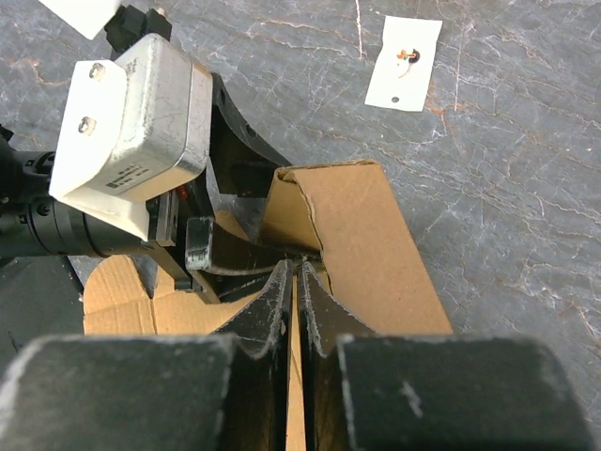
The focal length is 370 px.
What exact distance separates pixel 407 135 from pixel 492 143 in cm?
6.0

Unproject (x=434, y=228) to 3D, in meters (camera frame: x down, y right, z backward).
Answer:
(0.002, 0.092, -0.249)

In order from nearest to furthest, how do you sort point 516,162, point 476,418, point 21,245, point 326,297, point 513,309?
point 476,418 < point 326,297 < point 21,245 < point 513,309 < point 516,162

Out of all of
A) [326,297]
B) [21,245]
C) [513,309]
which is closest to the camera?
[326,297]

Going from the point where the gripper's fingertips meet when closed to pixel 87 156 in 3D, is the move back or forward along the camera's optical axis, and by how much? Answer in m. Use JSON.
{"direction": "back", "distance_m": 0.038}

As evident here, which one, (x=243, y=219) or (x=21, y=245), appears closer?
(x=21, y=245)

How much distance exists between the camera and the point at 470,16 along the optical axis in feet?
0.97

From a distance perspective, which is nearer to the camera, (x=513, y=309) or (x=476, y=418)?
(x=476, y=418)

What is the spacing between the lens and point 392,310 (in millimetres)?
156

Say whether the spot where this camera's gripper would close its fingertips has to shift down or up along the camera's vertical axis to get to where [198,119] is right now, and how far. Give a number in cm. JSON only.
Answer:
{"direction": "up", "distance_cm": 5.3}

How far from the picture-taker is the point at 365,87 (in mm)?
294

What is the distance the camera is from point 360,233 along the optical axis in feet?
0.55

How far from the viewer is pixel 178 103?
11.4 centimetres

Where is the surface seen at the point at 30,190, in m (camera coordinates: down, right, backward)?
(-0.017, -0.128, -0.173)

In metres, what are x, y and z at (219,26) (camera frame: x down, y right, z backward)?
(-0.188, -0.075, -0.345)

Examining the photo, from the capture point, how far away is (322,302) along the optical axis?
3.97 inches

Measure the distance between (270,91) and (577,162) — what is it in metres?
0.23

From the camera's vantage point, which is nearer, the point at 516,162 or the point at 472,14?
the point at 516,162

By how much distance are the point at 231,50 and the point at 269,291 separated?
29.1cm

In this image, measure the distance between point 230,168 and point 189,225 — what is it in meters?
0.08

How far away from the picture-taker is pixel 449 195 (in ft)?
0.83

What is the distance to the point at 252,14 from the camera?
0.34 m

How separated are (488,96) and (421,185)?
3.48 inches

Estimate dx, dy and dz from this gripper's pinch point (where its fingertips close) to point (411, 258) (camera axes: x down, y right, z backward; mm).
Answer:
(-3, 54, -18)

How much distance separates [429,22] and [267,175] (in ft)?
0.62

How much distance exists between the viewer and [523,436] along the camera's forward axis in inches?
1.14

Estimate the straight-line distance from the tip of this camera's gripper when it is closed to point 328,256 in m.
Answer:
0.02
